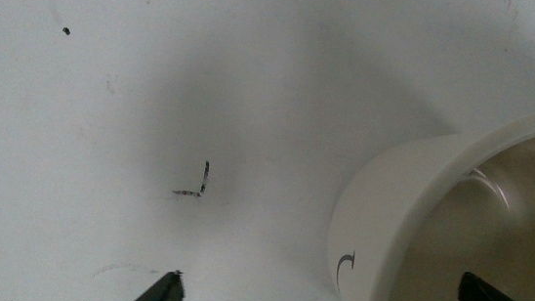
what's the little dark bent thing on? it's on the pale, slightly smudged surface.
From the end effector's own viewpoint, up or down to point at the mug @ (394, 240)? Up
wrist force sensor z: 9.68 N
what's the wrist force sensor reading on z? 9.68 N
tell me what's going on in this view a white, rounded cup-like container is partly in view at the right, on a pale surface with a few smudges. there's a small dark l-shaped mark or bit to the left of it and a dark speck near the top left corner. black tips, probably the gripper's, poke in at the bottom edge.
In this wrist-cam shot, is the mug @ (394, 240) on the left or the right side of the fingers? Right
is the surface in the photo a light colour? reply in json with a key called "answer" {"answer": "yes"}
